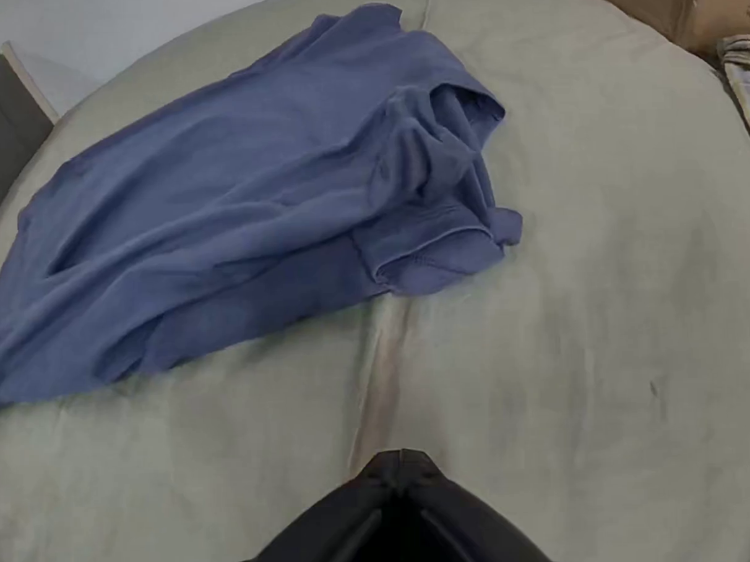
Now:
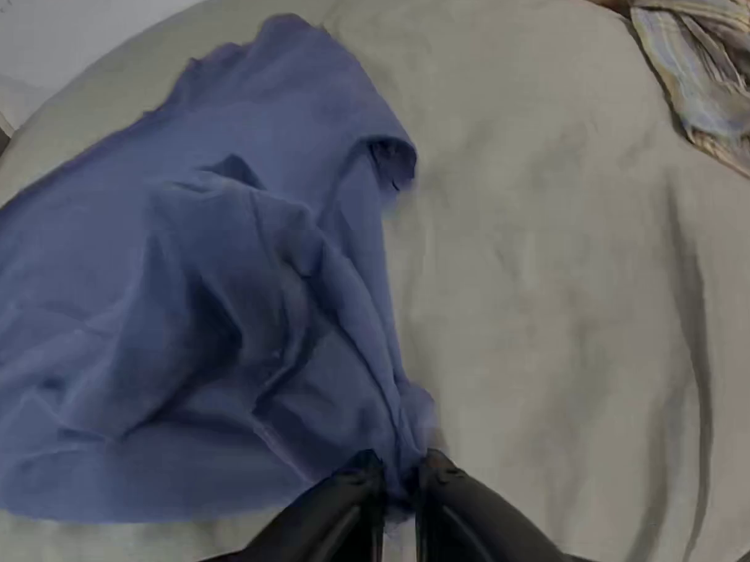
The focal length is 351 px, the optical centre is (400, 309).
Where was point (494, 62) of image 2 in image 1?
[622, 131]
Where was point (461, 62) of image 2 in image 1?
[589, 125]
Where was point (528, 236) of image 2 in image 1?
[678, 371]
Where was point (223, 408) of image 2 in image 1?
hidden
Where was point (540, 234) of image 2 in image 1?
[687, 369]
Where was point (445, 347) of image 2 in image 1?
[604, 497]
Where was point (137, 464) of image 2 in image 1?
out of view
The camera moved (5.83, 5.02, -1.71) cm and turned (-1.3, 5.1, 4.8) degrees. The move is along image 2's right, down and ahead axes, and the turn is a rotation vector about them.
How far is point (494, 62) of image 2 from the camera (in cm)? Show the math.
Match in image 1: (622, 131)
Lens distortion: too large to triangulate
Depth by eye: about 23.5 cm
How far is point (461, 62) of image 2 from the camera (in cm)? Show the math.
Match in image 1: (589, 125)
Lens distortion: too large to triangulate
Depth by eye: about 23.8 cm
